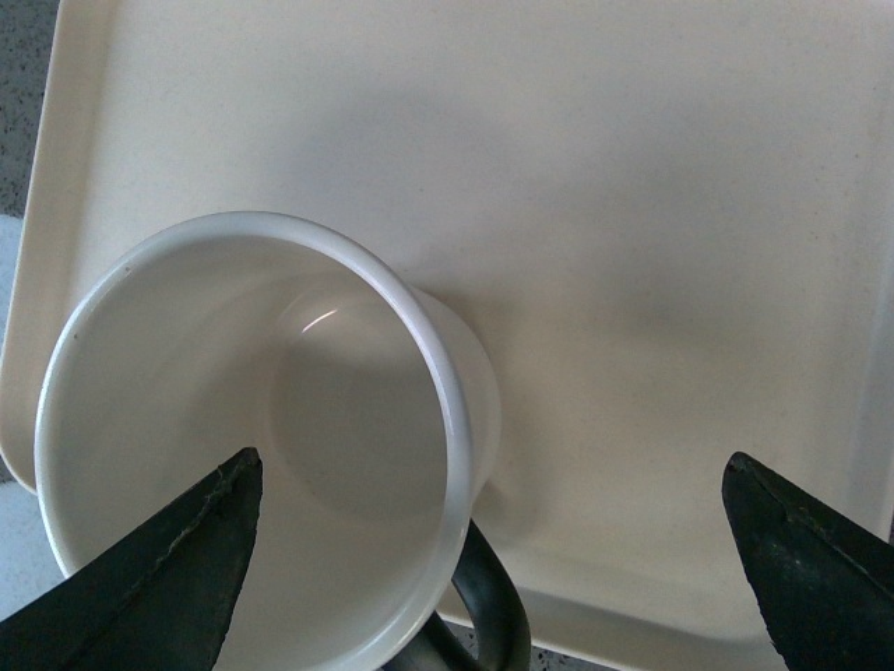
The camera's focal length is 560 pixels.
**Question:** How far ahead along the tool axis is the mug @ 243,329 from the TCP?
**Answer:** 7.1 cm.

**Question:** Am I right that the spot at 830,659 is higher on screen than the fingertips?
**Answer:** No.

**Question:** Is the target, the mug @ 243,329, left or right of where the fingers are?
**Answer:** Left.

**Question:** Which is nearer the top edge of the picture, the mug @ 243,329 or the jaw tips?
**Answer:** The mug @ 243,329.

